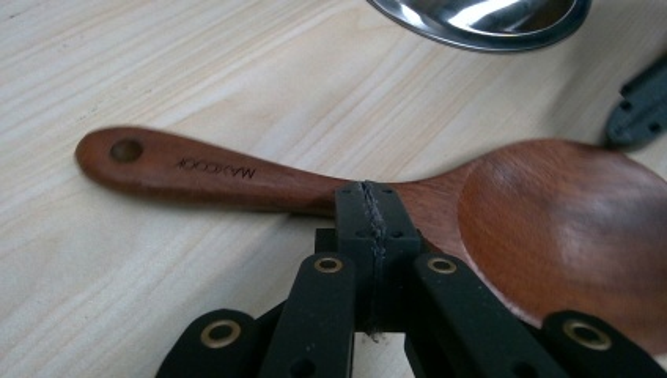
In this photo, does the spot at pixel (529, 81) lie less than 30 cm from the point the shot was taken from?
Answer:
Yes
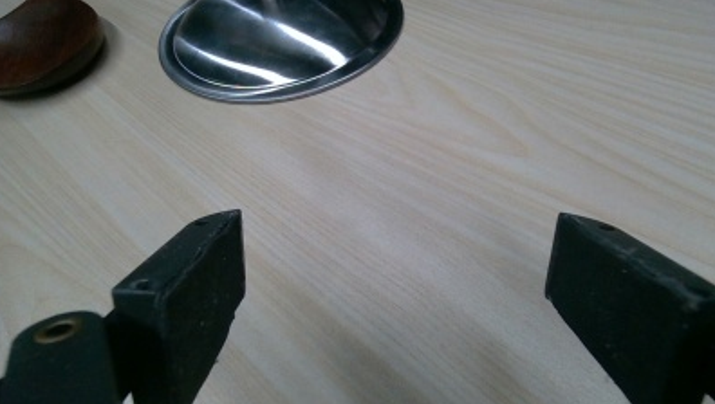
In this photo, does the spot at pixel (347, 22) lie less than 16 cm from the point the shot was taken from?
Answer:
No
